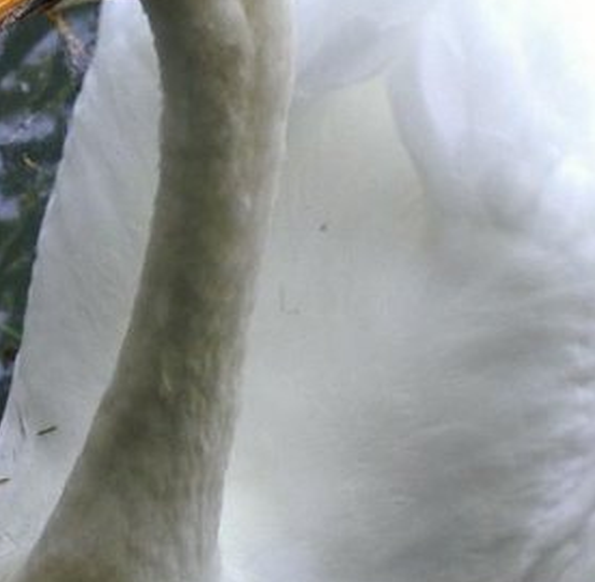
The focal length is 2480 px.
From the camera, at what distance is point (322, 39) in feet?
13.7

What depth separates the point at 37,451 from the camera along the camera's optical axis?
178 inches

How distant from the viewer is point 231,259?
3563 mm

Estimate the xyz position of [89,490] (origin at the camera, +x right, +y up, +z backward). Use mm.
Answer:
(-330, -317, -3957)

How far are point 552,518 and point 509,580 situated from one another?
142 millimetres

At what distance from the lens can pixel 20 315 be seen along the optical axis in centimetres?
532

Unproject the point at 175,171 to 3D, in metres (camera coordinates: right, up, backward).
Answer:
(-0.17, 0.17, -3.43)

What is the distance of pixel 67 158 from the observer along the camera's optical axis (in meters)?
4.56

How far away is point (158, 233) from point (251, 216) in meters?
0.14

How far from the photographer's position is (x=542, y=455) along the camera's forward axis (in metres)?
4.14

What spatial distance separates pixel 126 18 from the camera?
14.7 feet

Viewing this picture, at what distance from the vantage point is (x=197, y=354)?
3686 mm

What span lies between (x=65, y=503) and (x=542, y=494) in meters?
0.81

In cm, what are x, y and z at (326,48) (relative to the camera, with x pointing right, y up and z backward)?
(5, 41, -418)

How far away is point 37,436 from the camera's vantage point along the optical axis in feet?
14.8
